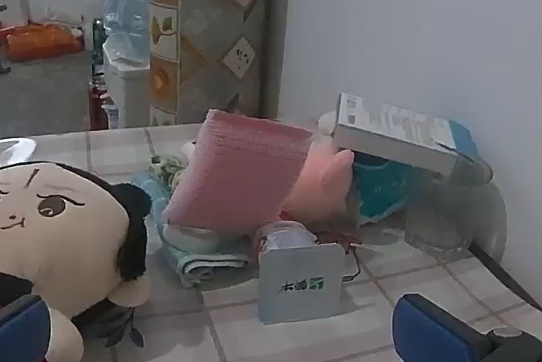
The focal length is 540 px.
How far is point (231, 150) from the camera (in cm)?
36.4
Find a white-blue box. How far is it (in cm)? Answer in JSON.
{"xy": [399, 132], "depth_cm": 43.0}
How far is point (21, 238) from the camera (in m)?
0.297
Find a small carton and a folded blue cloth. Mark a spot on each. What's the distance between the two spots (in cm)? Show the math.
Small carton: pixel (298, 283), depth ≈ 36.5 cm
Folded blue cloth: pixel (197, 263), depth ≈ 39.4 cm
Difference in the image plane ≈ 7.2 cm
Depth difference = 39.4 − 36.5 = 2.9 cm
Distance = √(difference in the image plane² + depth difference²) = √(7.2² + 2.9²) = 7.8 cm
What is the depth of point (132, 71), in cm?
108.1
